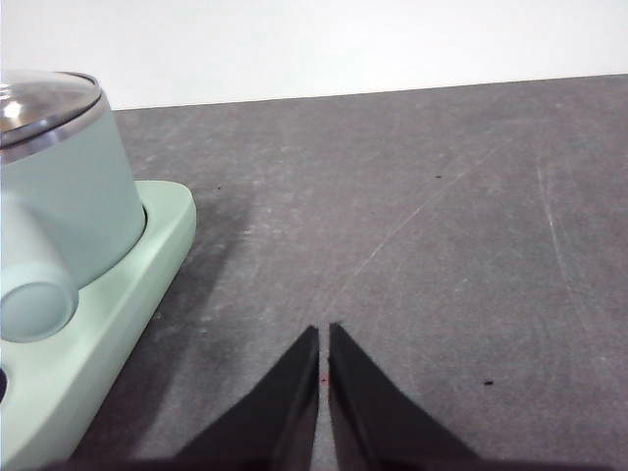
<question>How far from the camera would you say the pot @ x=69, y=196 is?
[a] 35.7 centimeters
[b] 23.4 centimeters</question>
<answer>b</answer>
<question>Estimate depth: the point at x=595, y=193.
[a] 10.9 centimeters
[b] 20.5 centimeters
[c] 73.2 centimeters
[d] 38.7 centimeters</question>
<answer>d</answer>
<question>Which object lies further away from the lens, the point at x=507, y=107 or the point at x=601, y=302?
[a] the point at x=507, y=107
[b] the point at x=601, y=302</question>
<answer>a</answer>
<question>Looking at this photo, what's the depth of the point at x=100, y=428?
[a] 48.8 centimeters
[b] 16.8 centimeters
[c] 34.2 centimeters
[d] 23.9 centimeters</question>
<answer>d</answer>
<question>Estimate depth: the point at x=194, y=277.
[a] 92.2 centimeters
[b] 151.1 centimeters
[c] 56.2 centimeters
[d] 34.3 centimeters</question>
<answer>d</answer>
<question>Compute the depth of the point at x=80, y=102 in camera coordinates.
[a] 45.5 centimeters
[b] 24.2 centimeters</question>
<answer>b</answer>
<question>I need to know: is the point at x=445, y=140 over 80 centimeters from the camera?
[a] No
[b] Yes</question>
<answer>a</answer>
